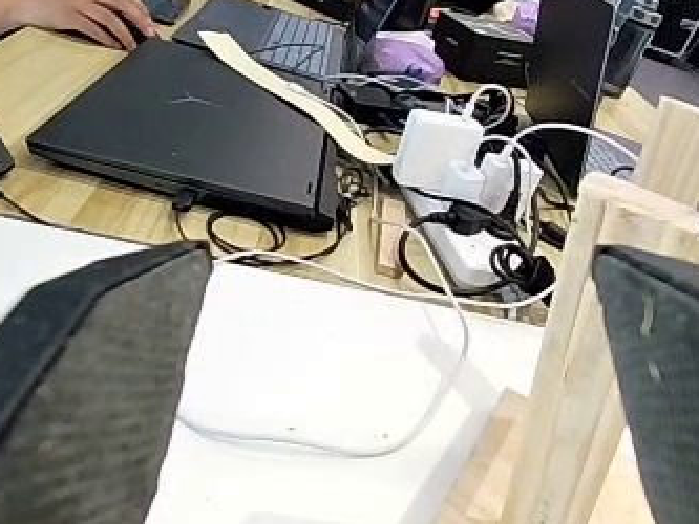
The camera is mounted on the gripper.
1. Find the depth of the stool @ (578, 395). Round it. Write numbers in words.
Twenty-eight centimetres
2. At what distance from the camera does pixel (452, 518) appear? Round it. Write numbers in words.
Thirty-four centimetres
3. Check the photo: how much farther is pixel (435, 288) than pixel (290, 416)? Round it. Write numbers in words.
Sixteen centimetres
4. Which is the more distant of pixel (28, 239) and pixel (137, 30)?
Pixel (137, 30)
5. distance from pixel (74, 397) to pixel (469, 325)? Round it. Write numbers in words.
Forty-seven centimetres
6. Please determine whether pixel (74, 397) is closer to the camera than pixel (469, 325). Yes or no?
Yes
